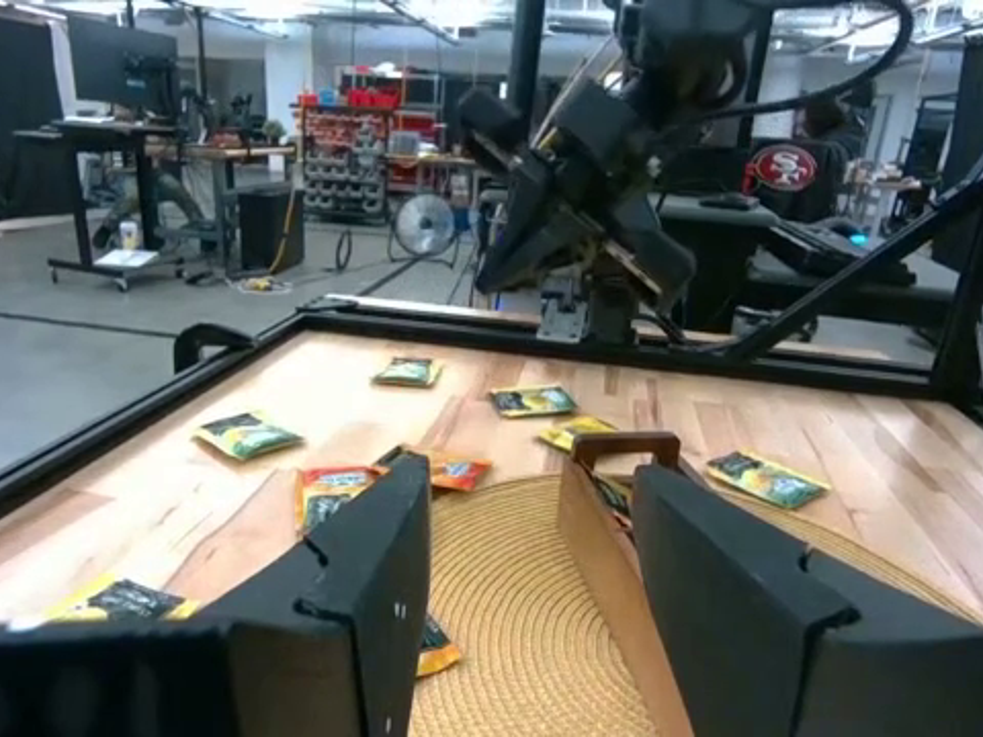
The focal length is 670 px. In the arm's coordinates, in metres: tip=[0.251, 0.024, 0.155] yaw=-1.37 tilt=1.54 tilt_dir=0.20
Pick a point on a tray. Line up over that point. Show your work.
Tray: pixel (609, 521)
Where the gripper would land: below the image
Offset right in the image ≈ 0.061 m
Offset up in the image ≈ 0.197 m
Image right, in the arm's axes = (cos(yaw), sin(yaw)) = (cos(-1.37), sin(-1.37)) = (0.199, -0.980)
Image up, in the arm's axes = (-sin(yaw), cos(yaw)) = (0.980, 0.199)
Move = offset right * image right + offset up * image up = 0.061 * (0.199, -0.980) + 0.197 * (0.980, 0.199) = (0.205, -0.021) m
Target = tip + move = (0.251, 0.024) + (0.205, -0.021) = (0.456, 0.003) m
Distance to move = sqrt(0.205^2 + (-0.021)^2) = 0.206 m
Lined up already (within 0.02 m)? 0.206 >= 0.02, so no
